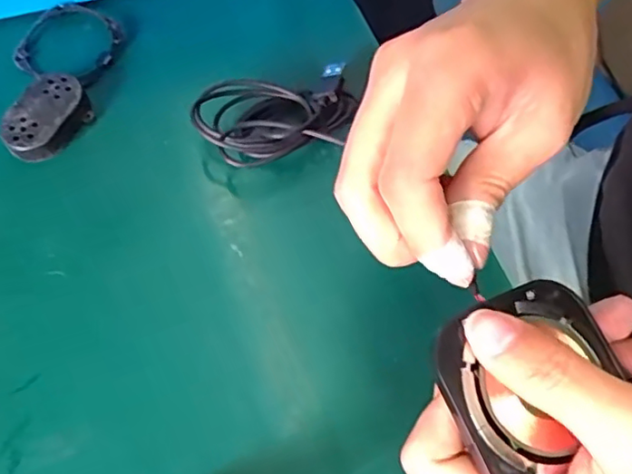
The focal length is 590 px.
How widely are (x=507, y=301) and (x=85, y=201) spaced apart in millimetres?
230

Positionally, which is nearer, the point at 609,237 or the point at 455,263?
the point at 455,263

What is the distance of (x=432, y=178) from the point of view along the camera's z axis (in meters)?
0.180

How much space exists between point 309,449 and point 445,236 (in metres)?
0.137

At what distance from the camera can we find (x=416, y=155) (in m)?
0.178

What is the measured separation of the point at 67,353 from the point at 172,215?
89 millimetres

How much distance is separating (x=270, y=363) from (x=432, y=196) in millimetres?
142

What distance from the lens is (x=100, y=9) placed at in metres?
0.381

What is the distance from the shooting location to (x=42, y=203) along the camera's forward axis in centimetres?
31.8

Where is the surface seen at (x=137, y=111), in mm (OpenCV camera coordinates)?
(-109, -77, 357)

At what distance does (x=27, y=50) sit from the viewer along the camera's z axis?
364 mm

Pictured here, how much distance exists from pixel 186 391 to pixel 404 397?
0.341 feet

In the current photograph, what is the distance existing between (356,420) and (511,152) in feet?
0.478

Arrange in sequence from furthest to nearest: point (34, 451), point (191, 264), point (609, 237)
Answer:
point (609, 237) → point (191, 264) → point (34, 451)

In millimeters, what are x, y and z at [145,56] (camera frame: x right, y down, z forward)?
(-109, -115, 376)

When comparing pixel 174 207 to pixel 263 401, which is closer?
pixel 263 401

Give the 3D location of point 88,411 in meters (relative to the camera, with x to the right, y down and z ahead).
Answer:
(-0.104, 0.080, 0.266)

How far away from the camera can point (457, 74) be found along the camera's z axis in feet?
0.582

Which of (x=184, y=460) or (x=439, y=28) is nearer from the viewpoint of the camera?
(x=439, y=28)

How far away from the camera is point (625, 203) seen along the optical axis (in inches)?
13.48

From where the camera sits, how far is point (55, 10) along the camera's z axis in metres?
0.375

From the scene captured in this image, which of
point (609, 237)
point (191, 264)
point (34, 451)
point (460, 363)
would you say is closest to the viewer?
point (460, 363)

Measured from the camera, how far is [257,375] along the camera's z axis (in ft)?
0.934
